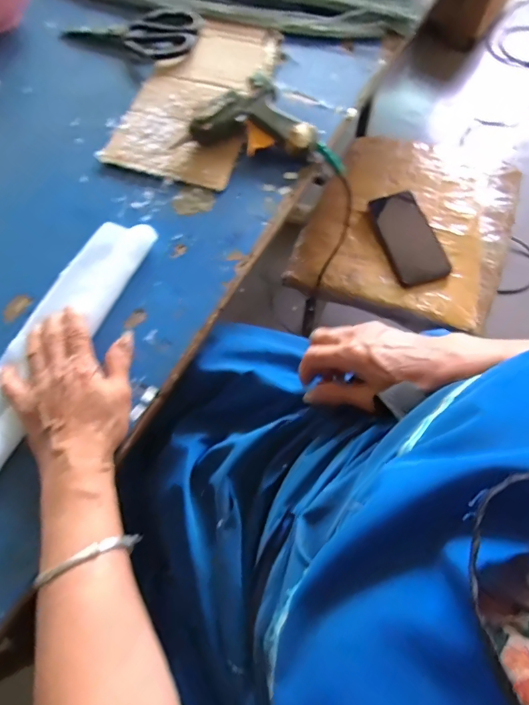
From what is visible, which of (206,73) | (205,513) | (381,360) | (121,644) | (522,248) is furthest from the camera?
(522,248)

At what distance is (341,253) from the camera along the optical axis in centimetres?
68.6

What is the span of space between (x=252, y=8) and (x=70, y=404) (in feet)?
1.85

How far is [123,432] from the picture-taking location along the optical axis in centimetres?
35.3

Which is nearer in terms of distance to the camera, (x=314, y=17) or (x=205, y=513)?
(x=205, y=513)

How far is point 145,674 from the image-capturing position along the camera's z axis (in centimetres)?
24.8

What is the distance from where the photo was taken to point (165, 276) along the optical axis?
42.9cm

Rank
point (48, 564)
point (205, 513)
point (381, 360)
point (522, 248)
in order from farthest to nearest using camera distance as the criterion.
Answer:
1. point (522, 248)
2. point (205, 513)
3. point (381, 360)
4. point (48, 564)

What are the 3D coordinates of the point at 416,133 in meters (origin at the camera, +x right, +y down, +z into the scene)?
(0.505, -0.729, 1.429)

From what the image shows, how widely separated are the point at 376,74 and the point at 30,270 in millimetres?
465

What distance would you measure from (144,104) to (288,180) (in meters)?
0.20

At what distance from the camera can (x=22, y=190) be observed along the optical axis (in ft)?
1.58

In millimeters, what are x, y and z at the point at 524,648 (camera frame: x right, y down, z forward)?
(79, 90, 131)

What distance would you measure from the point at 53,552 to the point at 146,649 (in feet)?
0.28

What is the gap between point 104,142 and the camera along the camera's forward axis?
497mm

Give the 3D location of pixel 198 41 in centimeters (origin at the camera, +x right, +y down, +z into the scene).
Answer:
(-8.4, -39.8, 55.0)

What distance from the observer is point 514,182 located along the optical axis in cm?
72.1

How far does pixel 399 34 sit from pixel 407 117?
98.9cm

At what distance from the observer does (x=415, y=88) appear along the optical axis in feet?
4.75

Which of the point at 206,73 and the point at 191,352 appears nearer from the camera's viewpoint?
the point at 191,352

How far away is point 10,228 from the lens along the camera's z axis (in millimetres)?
471

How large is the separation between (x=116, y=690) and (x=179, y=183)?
1.420 feet
